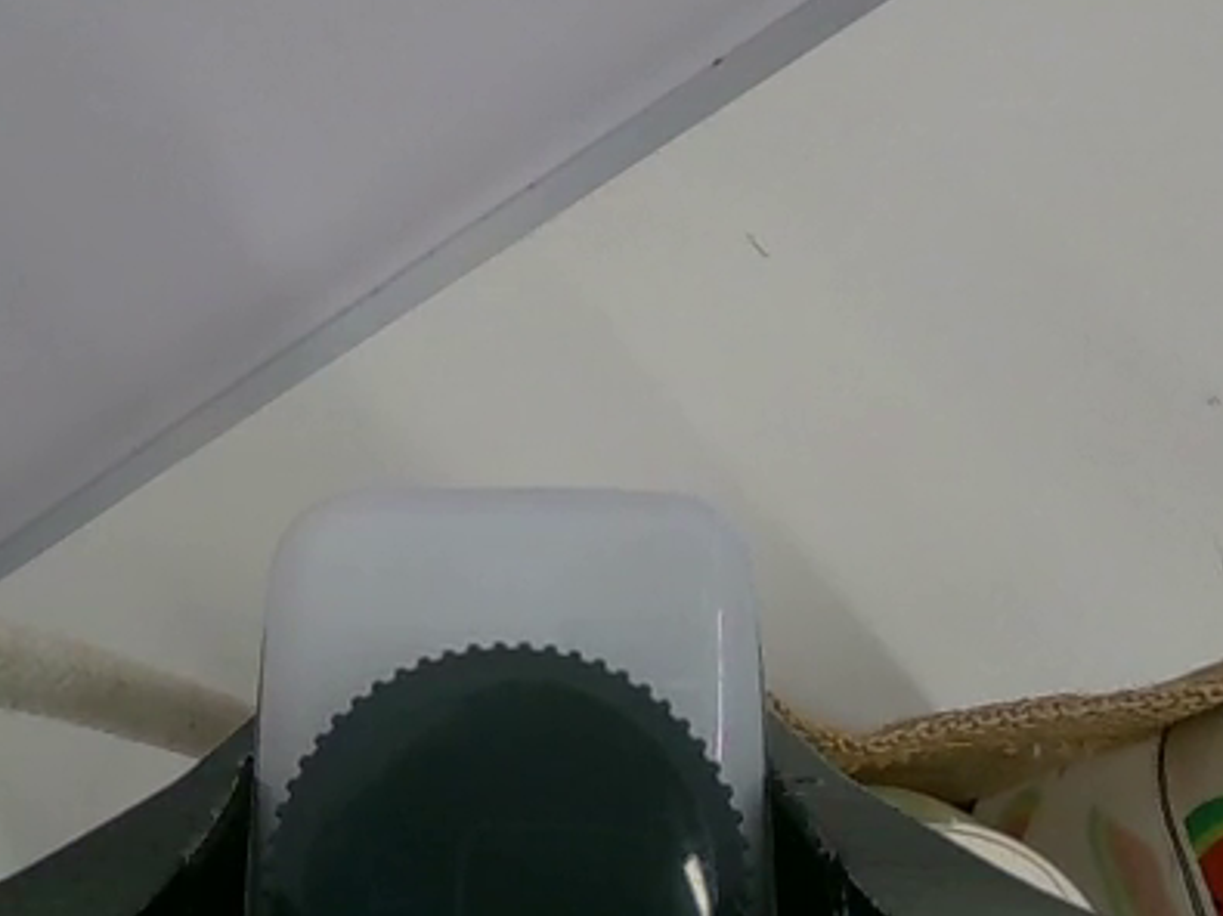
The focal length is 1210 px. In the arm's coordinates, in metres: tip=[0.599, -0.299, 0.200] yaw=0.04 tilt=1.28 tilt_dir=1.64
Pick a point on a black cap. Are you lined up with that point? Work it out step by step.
Black cap: at (509, 849)
Spot straight below the gripper: (515, 710)
Offset right in the image ~ 0.005 m
Offset up in the image ~ -0.026 m
Image right, in the arm's axes = (cos(yaw), sin(yaw)) = (cos(0.04), sin(0.04)) = (0.999, 0.040)
Image up, in the arm's axes = (-sin(yaw), cos(yaw)) = (-0.040, 0.999)
Move = offset right * image right + offset up * image up = 0.005 * (0.999, 0.040) + (-0.026) * (-0.040, 0.999) = (0.006, -0.026) m
New position = tip + move = (0.599, -0.299) + (0.006, -0.026) = (0.605, -0.325) m
Length of the move = sqrt(0.006**2 + (-0.026)**2) = 0.027 m
Lined up (within 0.02 m)? 0.027 >= 0.02, so no
